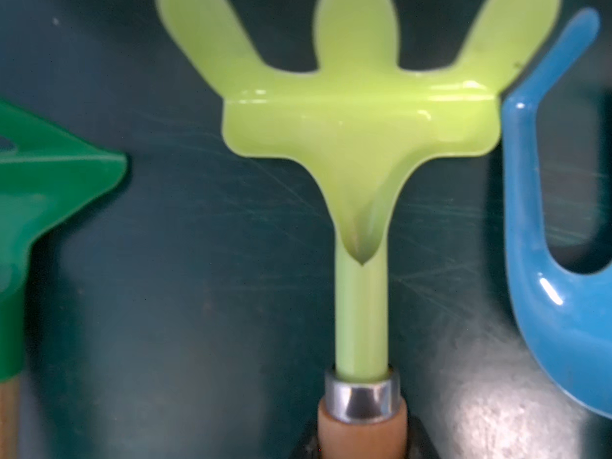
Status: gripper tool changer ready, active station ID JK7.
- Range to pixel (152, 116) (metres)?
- Approx. 0.101 m.
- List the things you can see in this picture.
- light green hand rake, blue pronged tool, dark green tool
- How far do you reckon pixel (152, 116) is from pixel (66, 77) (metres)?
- Approx. 0.027 m.
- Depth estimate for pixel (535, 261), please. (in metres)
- Approx. 0.076 m.
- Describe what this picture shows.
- A light green hand rake with a wooden handle lies on a dark, scratched surface between a dark green tool and a blue pronged tool.
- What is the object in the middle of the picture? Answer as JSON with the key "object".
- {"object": "light green hand rake"}
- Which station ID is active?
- JK7
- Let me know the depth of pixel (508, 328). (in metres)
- Approx. 0.083 m.
